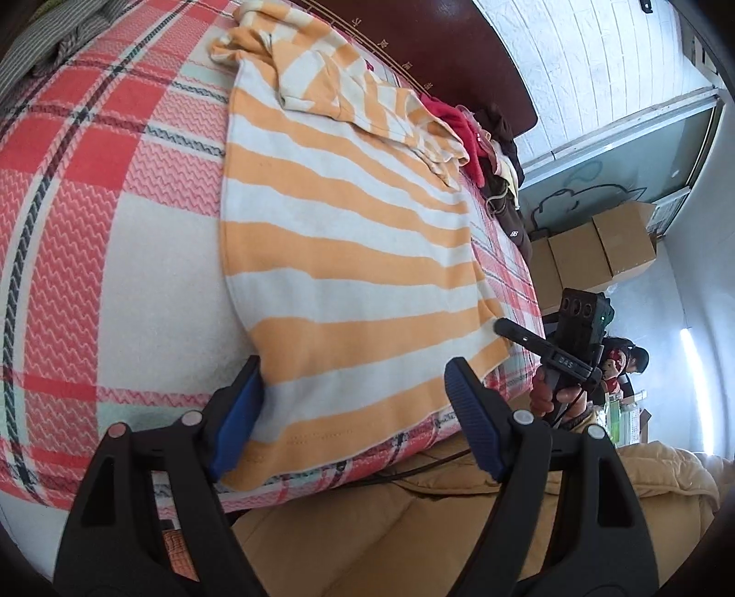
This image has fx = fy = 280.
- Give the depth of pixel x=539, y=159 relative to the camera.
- 75.7 centimetres.
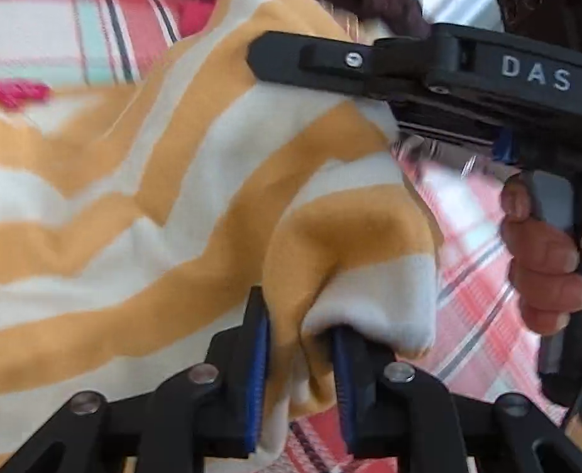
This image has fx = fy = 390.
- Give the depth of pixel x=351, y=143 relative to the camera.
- 11.5 centimetres.
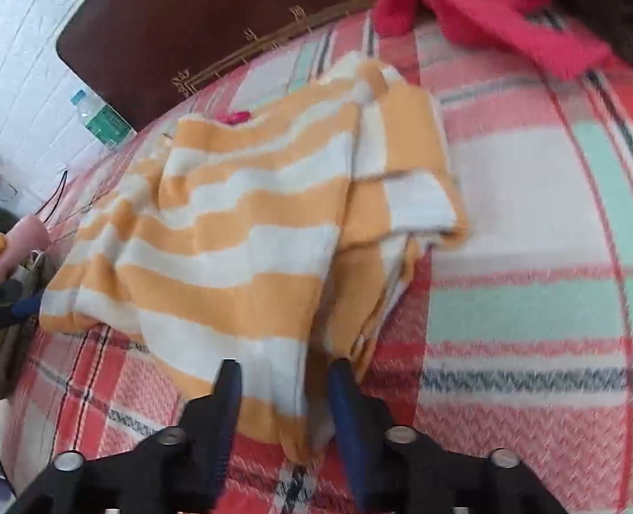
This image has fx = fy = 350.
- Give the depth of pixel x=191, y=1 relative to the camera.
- 35.4 centimetres.
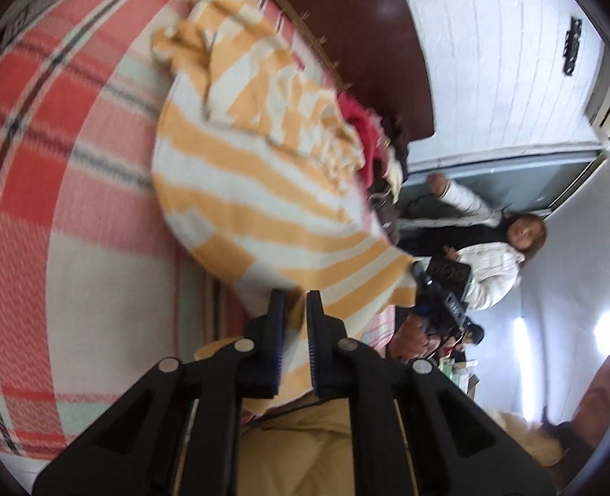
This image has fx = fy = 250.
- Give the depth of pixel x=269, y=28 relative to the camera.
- 17.3 centimetres.
